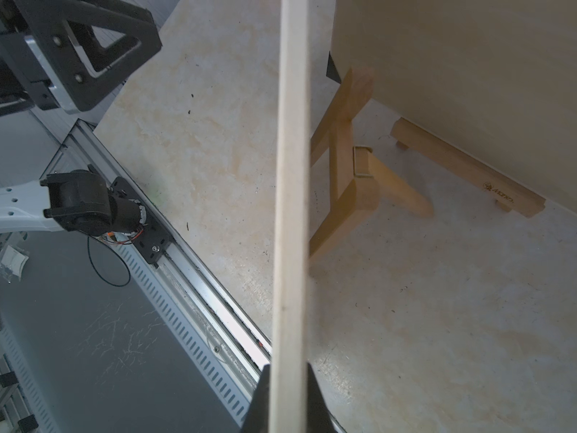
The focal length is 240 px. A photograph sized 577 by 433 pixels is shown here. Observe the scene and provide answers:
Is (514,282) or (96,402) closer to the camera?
(514,282)

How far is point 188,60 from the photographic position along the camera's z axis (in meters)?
0.53

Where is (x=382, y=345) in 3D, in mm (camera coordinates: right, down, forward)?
(136, 174, 342)

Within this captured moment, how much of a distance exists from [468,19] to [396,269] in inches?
10.56

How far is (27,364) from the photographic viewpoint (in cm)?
53.9

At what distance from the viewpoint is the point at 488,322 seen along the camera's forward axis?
309 mm

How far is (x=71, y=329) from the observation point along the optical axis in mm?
516

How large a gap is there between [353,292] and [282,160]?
0.33m

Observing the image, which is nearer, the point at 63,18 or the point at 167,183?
the point at 63,18

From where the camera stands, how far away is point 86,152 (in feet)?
1.91

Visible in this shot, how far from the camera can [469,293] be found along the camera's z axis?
0.32m

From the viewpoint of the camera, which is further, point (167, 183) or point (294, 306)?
point (167, 183)

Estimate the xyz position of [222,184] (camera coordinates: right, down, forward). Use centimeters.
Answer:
(-12.5, -5.4, 46.1)

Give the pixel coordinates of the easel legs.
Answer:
(340, 165)

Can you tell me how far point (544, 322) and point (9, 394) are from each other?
1.03 metres

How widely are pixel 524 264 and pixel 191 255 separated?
512 millimetres

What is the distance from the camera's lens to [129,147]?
21.54 inches

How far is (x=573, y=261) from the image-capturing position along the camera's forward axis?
0.964 ft
